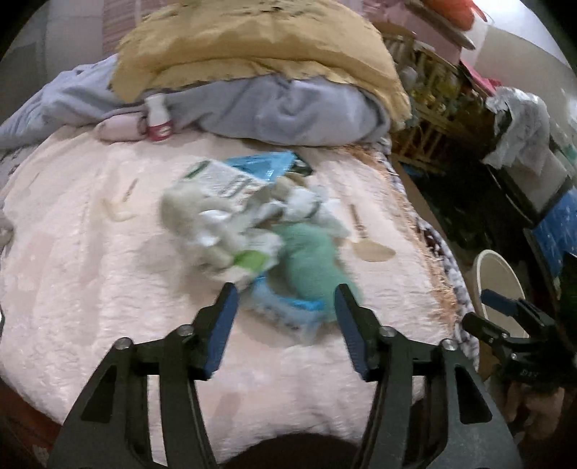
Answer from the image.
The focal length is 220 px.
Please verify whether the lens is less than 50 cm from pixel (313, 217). Yes
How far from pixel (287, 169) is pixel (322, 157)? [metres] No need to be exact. 0.11 m
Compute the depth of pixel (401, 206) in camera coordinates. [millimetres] 333 mm
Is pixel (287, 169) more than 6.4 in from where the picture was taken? Yes
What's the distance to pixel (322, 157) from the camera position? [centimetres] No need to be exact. 40 cm
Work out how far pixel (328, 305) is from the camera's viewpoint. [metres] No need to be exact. 0.20 m
